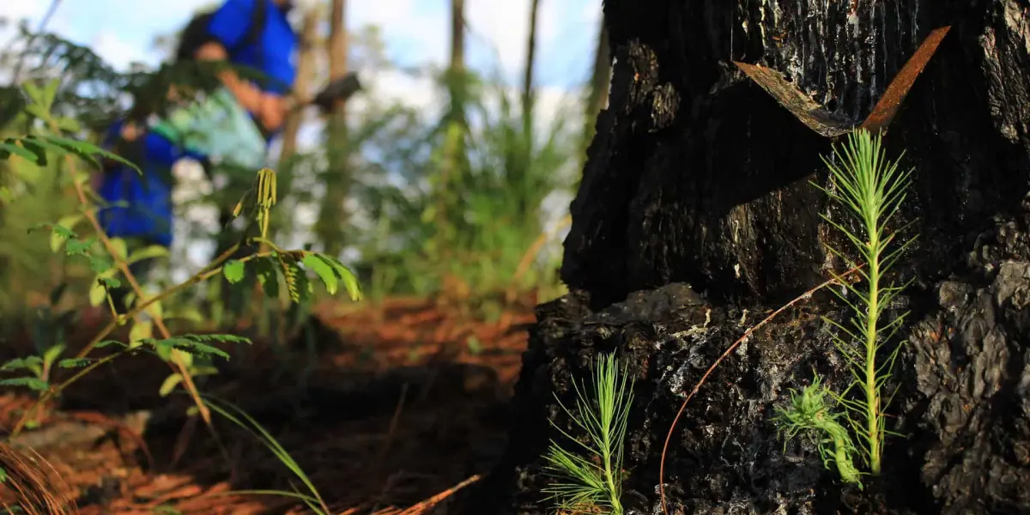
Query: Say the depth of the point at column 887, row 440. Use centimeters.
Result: approximately 69.4 centimeters
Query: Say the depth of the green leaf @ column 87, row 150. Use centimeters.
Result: approximately 87.0 centimeters
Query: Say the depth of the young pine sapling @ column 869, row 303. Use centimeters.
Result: approximately 67.4 centimeters
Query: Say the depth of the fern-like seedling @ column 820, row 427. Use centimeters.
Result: approximately 67.1 centimeters
